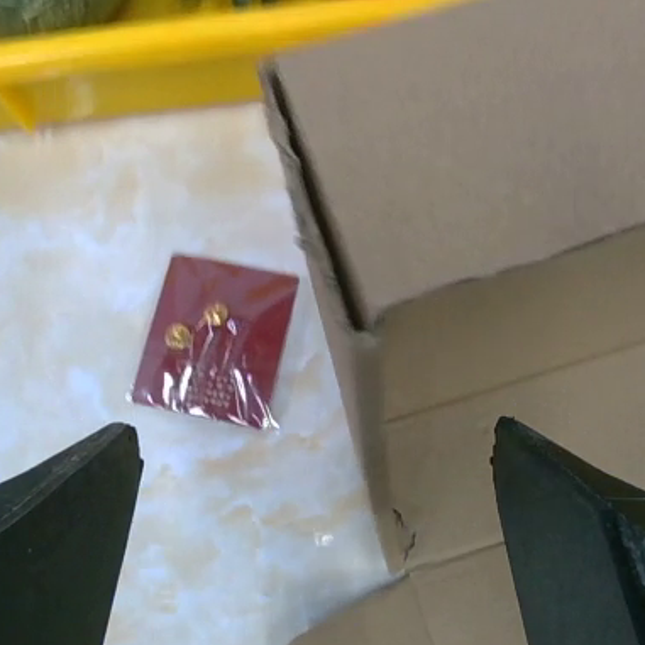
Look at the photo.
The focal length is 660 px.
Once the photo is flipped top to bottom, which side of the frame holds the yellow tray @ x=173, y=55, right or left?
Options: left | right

left

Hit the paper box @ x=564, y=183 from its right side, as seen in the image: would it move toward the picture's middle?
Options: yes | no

yes

